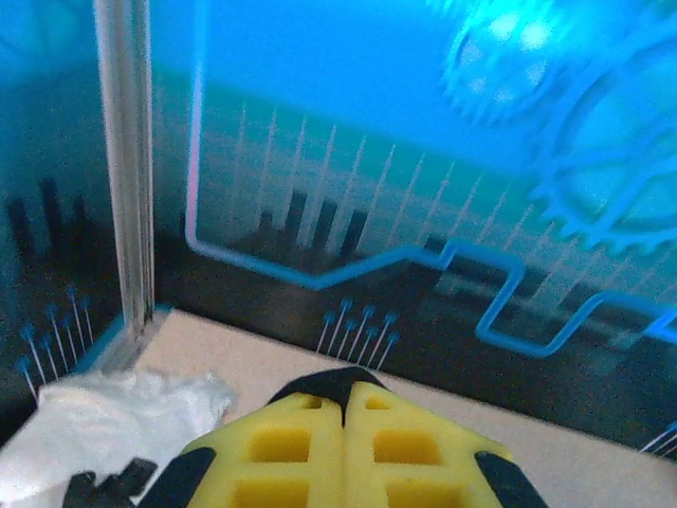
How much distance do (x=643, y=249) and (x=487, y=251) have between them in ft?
0.626

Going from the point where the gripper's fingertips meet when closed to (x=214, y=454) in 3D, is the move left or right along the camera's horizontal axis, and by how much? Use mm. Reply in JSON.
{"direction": "left", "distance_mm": 20}

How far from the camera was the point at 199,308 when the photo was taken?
715mm

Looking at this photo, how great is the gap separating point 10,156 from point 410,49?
15.92 inches

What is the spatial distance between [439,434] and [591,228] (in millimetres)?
543

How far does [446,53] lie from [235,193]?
1.045ft

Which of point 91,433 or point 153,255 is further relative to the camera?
point 153,255

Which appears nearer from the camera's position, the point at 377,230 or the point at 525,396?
the point at 377,230

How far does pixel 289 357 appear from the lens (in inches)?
27.54

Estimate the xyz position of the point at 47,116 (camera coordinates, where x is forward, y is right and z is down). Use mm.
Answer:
(403, -289, -135)

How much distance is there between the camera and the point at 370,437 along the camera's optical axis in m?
0.068

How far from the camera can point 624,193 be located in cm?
48.3

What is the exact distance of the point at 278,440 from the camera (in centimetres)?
7.2

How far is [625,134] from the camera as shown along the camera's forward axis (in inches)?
17.57

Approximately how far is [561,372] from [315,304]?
409mm

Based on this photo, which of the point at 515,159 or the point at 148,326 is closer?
the point at 515,159

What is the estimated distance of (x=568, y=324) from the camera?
603mm

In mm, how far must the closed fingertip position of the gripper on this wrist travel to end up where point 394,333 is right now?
592

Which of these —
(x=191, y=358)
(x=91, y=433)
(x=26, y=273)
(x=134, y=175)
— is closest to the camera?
(x=26, y=273)

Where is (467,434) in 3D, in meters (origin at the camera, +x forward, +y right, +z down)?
(0.068, 0.021, 0.030)

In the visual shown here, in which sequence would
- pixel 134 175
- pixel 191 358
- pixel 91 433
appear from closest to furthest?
pixel 91 433, pixel 134 175, pixel 191 358

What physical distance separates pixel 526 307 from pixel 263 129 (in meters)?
0.443

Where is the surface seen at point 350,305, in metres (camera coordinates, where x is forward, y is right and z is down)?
(0.652, 0.019, 0.082)

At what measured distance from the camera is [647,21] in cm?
38.7

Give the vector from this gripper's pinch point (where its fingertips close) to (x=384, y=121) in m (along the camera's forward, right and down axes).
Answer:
(0.388, 0.053, -0.189)

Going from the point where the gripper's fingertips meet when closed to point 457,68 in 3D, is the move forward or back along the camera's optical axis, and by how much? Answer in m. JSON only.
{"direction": "forward", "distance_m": 0.343}

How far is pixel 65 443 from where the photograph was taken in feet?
1.560
